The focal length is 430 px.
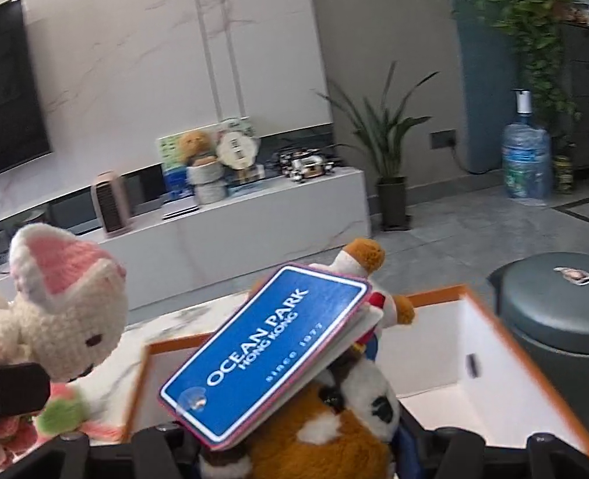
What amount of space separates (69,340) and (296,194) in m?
1.586

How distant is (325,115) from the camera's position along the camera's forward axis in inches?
75.85

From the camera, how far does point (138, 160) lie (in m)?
1.740

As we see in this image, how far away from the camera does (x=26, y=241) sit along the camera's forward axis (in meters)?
0.132

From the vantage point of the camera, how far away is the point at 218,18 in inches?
65.31

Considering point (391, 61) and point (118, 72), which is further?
point (391, 61)

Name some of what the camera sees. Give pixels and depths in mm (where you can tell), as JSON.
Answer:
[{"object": "blue Ocean Park tag", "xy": [264, 356], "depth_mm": 96}, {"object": "orange box", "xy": [508, 338]}, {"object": "grey bin", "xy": [572, 321], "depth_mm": 474}, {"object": "brown plush toy", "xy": [322, 449], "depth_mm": 91}]

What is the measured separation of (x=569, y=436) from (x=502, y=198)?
7.056 ft

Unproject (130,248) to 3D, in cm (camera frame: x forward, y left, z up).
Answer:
(156.9, 61.4, -2.0)

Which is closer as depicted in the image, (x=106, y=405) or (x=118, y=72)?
(x=106, y=405)

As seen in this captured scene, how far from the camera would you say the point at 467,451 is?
79 mm

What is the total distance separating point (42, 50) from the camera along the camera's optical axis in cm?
146.2

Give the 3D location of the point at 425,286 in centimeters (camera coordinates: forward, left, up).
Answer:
(142.0, -43.7, -15.2)

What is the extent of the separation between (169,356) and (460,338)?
269 mm

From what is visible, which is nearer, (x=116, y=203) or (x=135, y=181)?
(x=116, y=203)

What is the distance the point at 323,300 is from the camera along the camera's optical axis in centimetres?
10.1

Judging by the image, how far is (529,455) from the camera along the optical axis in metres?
0.074

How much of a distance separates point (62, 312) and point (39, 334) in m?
0.012
